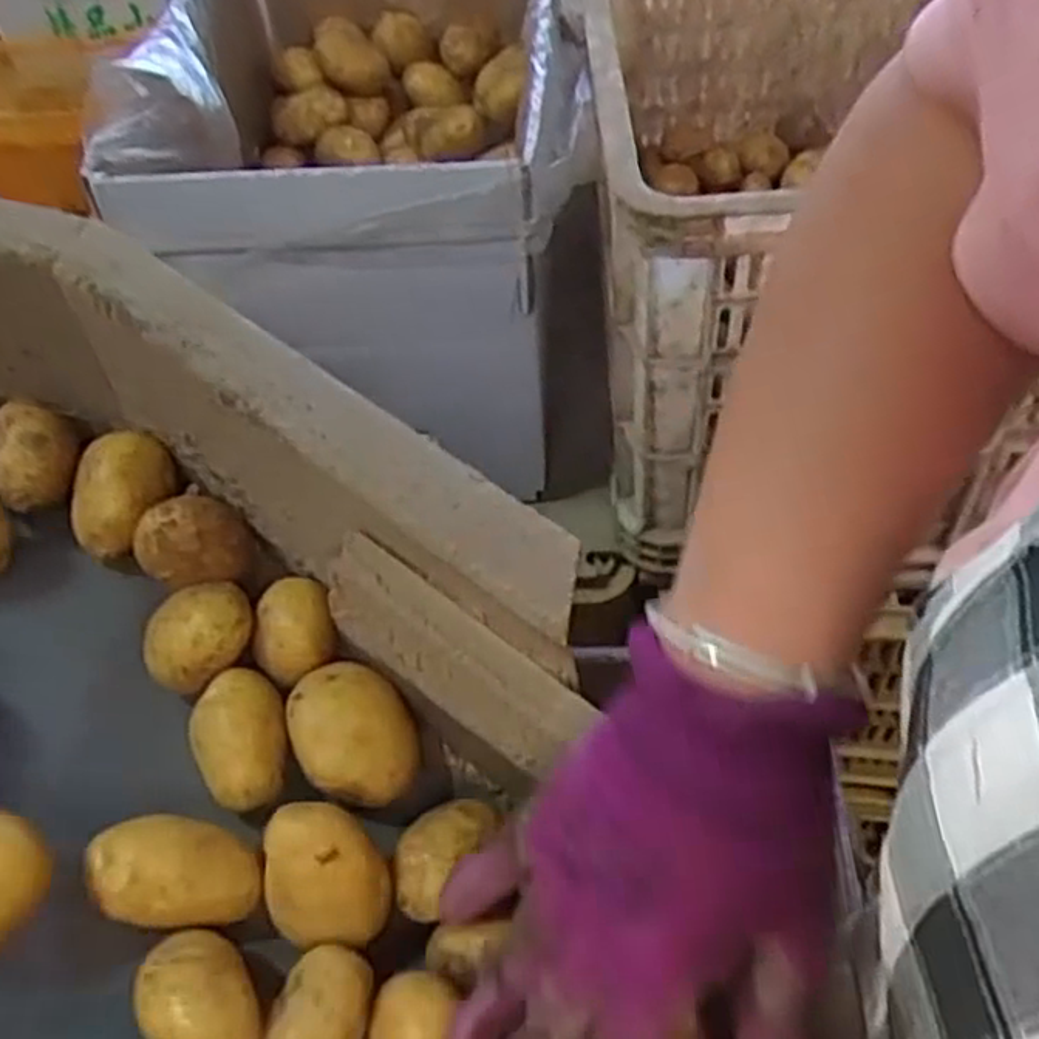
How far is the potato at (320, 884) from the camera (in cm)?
36.9
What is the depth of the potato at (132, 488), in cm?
45.0
